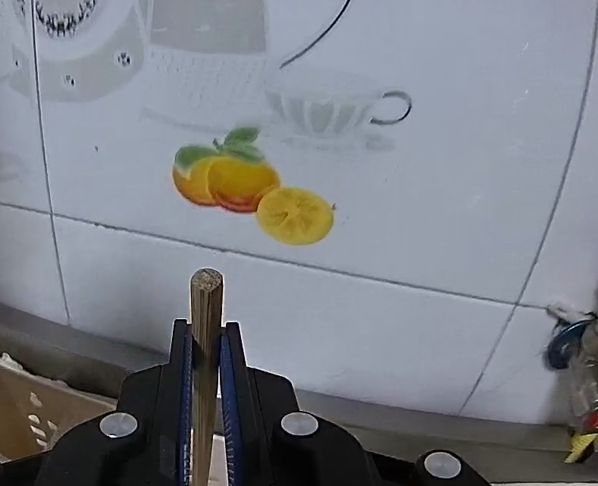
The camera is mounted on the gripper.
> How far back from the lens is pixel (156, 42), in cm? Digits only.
23
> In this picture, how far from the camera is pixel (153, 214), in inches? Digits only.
12
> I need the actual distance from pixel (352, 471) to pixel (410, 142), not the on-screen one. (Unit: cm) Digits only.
21
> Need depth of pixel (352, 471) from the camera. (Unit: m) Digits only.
0.07
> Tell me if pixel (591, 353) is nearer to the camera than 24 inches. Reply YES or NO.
YES
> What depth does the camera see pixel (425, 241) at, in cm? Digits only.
27
